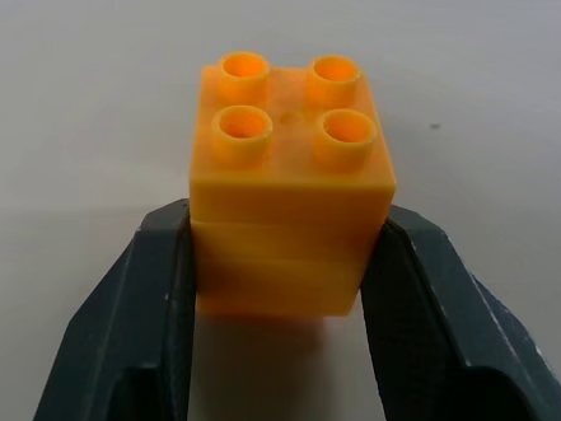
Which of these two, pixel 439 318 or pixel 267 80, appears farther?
pixel 267 80

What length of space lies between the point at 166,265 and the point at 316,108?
0.128ft

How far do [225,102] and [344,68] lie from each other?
0.023 meters

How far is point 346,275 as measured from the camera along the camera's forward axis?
3.57 inches

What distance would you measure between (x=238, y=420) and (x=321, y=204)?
0.040 meters

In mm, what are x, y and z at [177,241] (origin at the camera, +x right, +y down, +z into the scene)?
(-16, 5, 76)

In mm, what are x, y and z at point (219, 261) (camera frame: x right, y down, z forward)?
(-11, 9, 88)

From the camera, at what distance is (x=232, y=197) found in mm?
77

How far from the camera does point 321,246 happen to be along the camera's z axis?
0.085m

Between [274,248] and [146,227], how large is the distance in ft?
0.070

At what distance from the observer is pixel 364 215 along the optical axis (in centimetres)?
8.0

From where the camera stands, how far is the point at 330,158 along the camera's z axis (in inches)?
3.00

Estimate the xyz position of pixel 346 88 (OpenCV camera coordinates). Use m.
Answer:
(0.011, -0.021, 0.088)

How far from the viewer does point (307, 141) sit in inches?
3.24

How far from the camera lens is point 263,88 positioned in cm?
8.9

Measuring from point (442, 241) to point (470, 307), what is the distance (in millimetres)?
13

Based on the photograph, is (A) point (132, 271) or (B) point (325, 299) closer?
(A) point (132, 271)

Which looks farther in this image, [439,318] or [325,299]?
[325,299]

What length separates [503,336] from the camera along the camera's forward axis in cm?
6.4

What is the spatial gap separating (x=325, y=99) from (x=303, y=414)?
0.179 ft

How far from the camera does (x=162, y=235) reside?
0.251ft
